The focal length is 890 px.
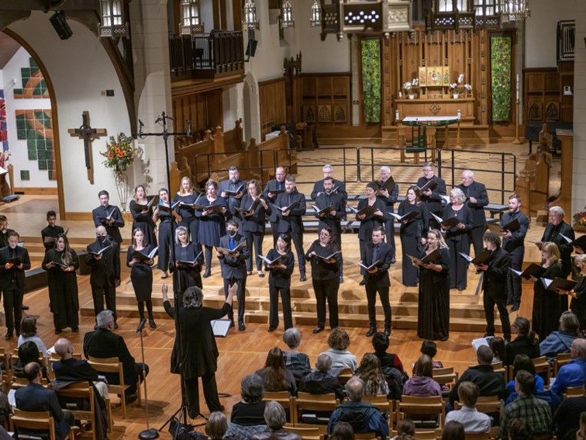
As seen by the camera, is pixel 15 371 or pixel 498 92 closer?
pixel 15 371

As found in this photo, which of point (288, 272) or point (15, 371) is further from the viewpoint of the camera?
point (288, 272)

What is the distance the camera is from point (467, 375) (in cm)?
810

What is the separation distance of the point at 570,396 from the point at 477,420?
933mm

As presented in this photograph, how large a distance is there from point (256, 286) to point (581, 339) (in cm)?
633

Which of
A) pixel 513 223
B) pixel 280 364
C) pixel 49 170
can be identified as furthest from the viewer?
pixel 49 170

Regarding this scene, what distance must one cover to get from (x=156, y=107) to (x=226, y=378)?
305 inches

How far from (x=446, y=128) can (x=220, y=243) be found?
14.6 m

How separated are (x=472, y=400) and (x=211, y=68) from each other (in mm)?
13645

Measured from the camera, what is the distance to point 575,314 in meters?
10.2

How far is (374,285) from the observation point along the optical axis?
11.9m

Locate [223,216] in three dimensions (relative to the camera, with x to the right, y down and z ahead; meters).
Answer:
(-1.10, -0.05, 14.11)

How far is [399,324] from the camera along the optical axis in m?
12.6

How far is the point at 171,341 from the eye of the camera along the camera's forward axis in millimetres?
12482

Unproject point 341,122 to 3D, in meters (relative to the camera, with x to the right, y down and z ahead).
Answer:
(1.56, -3.14, 28.75)

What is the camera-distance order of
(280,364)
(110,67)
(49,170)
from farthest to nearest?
1. (49,170)
2. (110,67)
3. (280,364)

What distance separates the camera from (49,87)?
17544 mm

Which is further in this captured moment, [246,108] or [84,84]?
[246,108]

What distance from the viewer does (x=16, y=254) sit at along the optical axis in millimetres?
12506

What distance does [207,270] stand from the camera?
14286mm

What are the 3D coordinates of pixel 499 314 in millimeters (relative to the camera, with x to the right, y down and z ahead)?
(2821, 1291, 12242)

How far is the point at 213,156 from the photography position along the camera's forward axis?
20131mm

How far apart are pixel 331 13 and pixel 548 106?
2144cm
